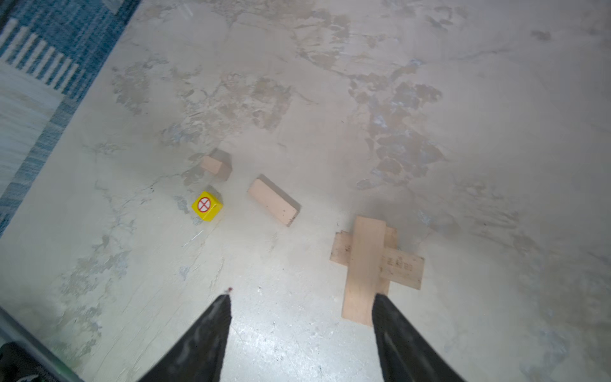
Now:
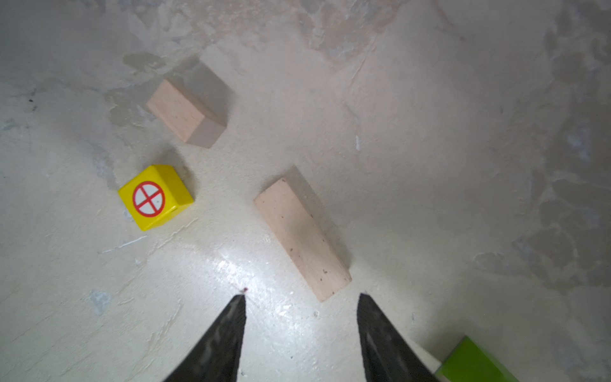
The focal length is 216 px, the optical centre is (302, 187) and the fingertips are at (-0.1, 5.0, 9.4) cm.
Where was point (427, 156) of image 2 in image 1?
[319, 150]
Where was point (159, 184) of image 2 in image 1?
[208, 197]
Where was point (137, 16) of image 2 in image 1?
[192, 142]
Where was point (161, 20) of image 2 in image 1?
[201, 140]
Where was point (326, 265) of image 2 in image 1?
[284, 207]
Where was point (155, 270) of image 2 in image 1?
[209, 245]
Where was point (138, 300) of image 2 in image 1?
[202, 264]
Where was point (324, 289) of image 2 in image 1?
[285, 219]
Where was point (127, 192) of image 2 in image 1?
[194, 205]
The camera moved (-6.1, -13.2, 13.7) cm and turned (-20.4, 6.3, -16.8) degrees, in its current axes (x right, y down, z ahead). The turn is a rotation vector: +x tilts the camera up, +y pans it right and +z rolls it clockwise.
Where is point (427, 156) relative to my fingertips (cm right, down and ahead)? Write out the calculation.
In image 1: (319, 150)
Lens distortion: small
Corrected for the turn = (319, 150) rotated by (20.4, -6.3, 16.8) degrees = (319, 68)
Shift in x = 319 - 427 = -108 px
Pixels from centre = 319 - 302 = 17 px
Depth = (focal length × move right - pixels from centre × move ahead) / shift = (216 × (-6.1) - 17 × 13.7) / (-108) = (-1317.6 - 232.9) / (-108) = -1550.5 / (-108) = 14.4 cm
Right of the camera = (x - centre x) × depth / focal length = (427 - 302) × 14.4 / 216 = 8.3 cm
Down from the camera = (y - centre y) × depth / focal length = (156 - 187) × 14.4 / 216 = -2.1 cm
Offset = (right, down, depth) - fingertips = (8.3, -2.1, 14.4) - (-0.1, 5.0, 9.4) = (8.4, -7.1, 5.0) cm
Would closing now pinch that exact spot? no
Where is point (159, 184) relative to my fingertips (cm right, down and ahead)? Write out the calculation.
In image 1: (208, 197)
Lens distortion: small
Corrected for the turn = (208, 197) rotated by (20.4, -6.3, 16.8) degrees = (183, 81)
Shift in y = 81 - 184 = -103 px
Pixels from centre = 81 - 187 = -106 px
Depth = (focal length × move down - pixels from centre × move ahead) / shift = (216 × (-13.2) - (-106) × 13.7) / (-103) = (-2851.2 - (-1452.2)) / (-103) = -1399 / (-103) = 13.6 cm
Right of the camera = (x - centre x) × depth / focal length = (159 - 302) × 13.6 / 216 = -9.0 cm
Down from the camera = (y - centre y) × depth / focal length = (184 - 187) × 13.6 / 216 = -0.2 cm
Offset = (right, down, depth) - fingertips = (-9.0, -0.2, 13.6) - (-0.1, 5.0, 9.4) = (-8.9, -5.2, 4.2) cm
Would closing now pinch that exact spot? no
